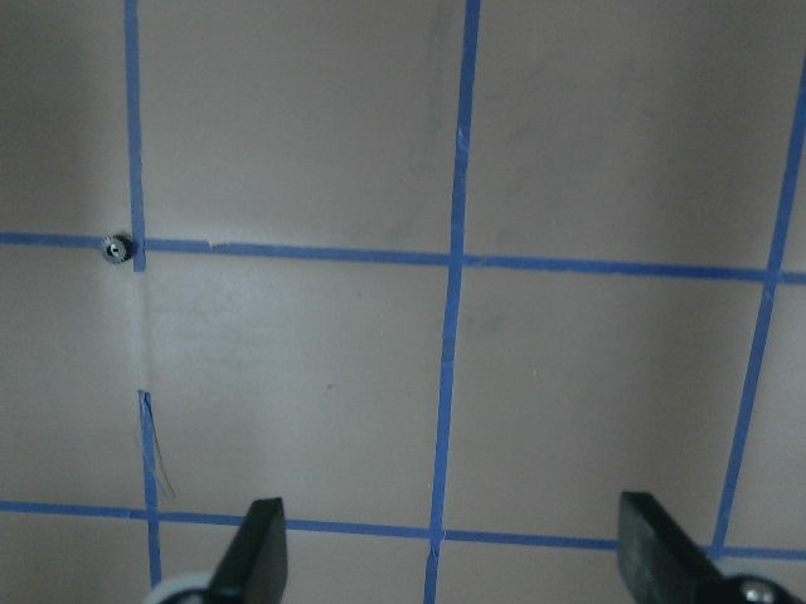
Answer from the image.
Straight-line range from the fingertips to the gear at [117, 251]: 38.8 cm.
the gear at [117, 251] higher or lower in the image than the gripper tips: Higher.
